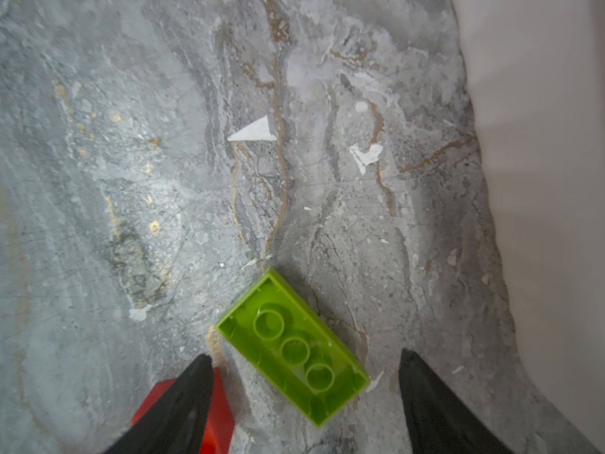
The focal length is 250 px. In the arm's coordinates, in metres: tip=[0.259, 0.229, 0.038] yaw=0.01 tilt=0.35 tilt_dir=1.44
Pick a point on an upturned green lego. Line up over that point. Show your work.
Upturned green lego: at (292, 348)
Where the gripper would land: (307, 346)
Error right in the image ≈ -0.007 m
Error up in the image ≈ -0.002 m
Image right, in the arm's axes = (cos(yaw), sin(yaw)) = (cos(0.01), sin(0.01)) = (1.000, 0.010)
Image up, in the arm's axes = (-sin(yaw), cos(yaw)) = (-0.010, 1.000)
Move = error right × image right + error up × image up = -0.007 × (1.000, 0.010) + (-0.002) × (-0.010, 1.000) = (-0.007, -0.002) m
Goal = tip + move = (0.259, 0.229) + (-0.007, -0.002) = (0.252, 0.227) m
Length of the move = √((-0.007)² + (-0.002)²) = 0.007 m
Lined up to begin with (within 0.02 m)? 0.007 < 0.02, so yes
